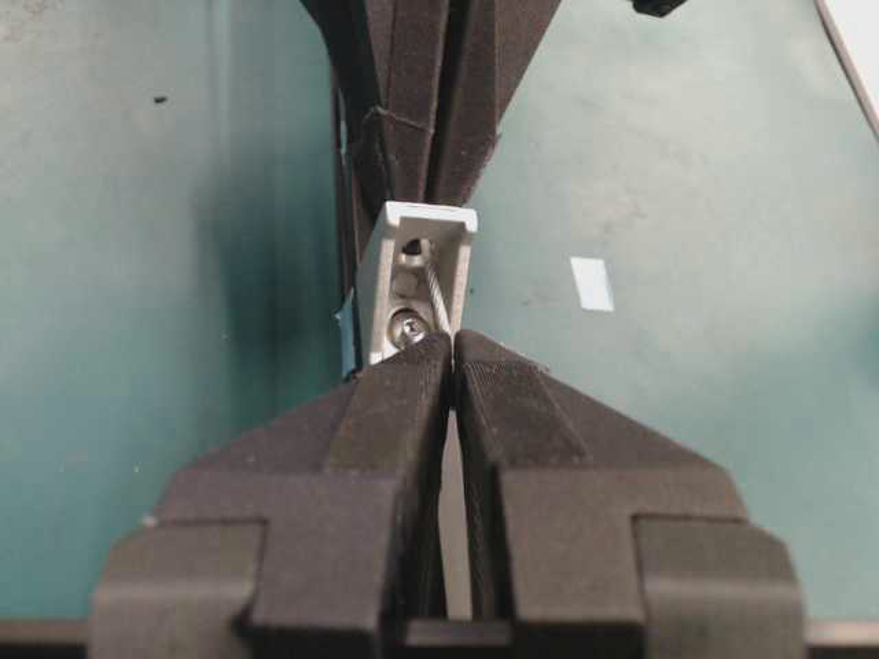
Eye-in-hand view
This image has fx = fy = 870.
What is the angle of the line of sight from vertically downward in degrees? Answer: 34
